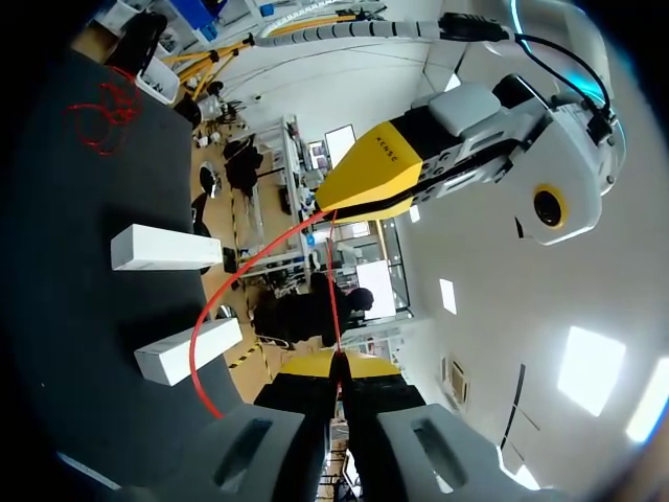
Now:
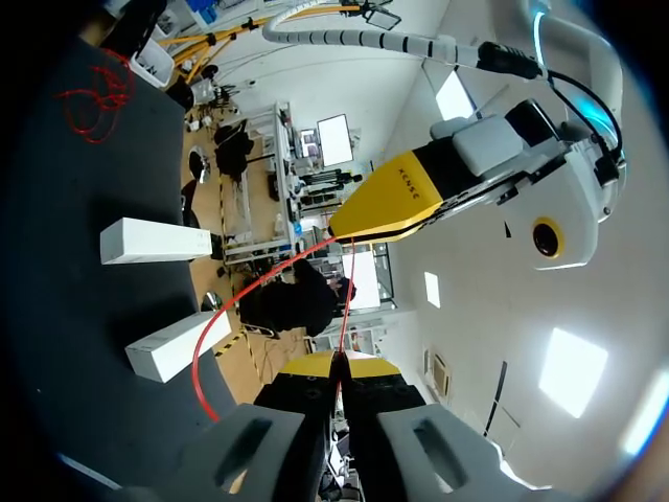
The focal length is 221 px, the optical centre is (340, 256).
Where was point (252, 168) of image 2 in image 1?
[263, 183]
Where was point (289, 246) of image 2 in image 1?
[302, 258]
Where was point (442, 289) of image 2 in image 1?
[457, 295]
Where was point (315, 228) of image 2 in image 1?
[328, 240]
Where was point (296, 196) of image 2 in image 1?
[307, 207]
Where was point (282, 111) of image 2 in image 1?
[289, 124]
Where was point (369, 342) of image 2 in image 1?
[386, 352]
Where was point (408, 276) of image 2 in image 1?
[423, 284]
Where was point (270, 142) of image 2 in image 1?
[279, 156]
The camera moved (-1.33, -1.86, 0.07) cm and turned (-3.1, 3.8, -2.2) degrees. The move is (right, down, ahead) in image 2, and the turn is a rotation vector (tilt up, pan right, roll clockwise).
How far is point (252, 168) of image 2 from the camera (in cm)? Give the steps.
Match in image 1: (263, 183)
Lens distortion: too large to triangulate
Estimated depth ≈ 304.4 cm
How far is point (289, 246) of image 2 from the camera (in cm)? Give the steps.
Match in image 1: (302, 258)
Lens distortion: small
Without the rotation = (302, 258) rotated by (3.1, -3.8, 2.2) degrees = (287, 244)
Parallax in x = 287 - 289 = -2 px, too small to triangulate
Estimated depth ≈ 200.6 cm
